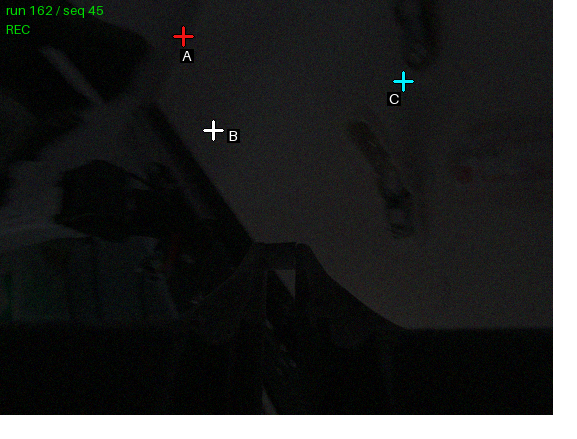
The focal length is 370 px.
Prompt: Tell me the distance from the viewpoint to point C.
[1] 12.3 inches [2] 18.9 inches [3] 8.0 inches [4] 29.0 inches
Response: 1

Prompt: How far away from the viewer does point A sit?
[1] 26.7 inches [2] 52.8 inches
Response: 1

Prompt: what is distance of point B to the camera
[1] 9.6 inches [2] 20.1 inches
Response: 2

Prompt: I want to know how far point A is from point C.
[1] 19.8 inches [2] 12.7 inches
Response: 1

